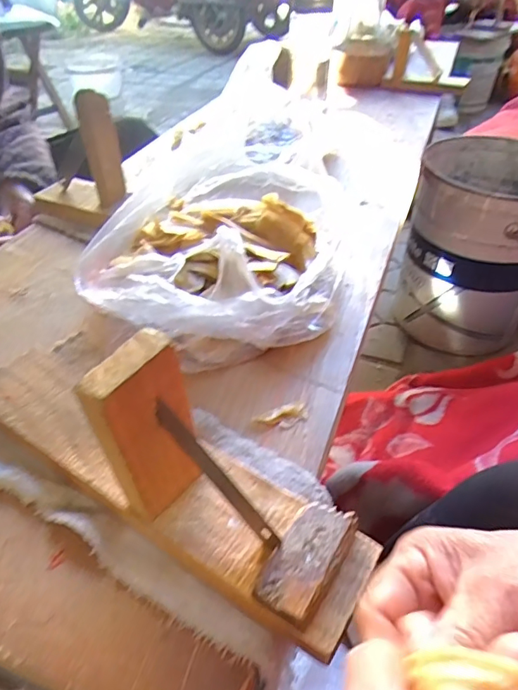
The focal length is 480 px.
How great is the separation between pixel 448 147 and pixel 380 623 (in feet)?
3.378

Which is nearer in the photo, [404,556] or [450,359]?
[404,556]

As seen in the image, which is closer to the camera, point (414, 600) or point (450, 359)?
point (414, 600)

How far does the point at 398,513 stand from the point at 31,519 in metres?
0.408

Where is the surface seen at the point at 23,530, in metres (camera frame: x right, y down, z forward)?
(-0.135, 0.106, 0.275)

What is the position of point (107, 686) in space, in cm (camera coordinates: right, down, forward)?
(-6.9, 15.5, 21.9)

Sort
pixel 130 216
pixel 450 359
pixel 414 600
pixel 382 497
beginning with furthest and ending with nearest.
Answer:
pixel 450 359, pixel 382 497, pixel 130 216, pixel 414 600

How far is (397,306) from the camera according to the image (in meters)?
1.100

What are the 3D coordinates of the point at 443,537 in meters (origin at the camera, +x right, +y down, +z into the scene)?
(0.079, 0.082, 0.206)

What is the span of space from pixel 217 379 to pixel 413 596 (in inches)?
8.15

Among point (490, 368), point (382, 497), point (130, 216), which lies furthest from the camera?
point (490, 368)

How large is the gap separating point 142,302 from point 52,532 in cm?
15.8

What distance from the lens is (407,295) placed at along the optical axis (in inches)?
41.44

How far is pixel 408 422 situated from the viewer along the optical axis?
0.804 meters

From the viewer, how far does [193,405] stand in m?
0.341

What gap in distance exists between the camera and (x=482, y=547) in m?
0.196

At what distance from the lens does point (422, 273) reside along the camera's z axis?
3.252 ft

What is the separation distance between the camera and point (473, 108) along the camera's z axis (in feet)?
7.745

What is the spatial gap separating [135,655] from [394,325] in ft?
3.280

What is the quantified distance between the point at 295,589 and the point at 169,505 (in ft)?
0.268

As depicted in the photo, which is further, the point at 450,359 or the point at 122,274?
the point at 450,359

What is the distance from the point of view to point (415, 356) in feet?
3.531

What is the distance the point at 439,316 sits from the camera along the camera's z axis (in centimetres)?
100.5
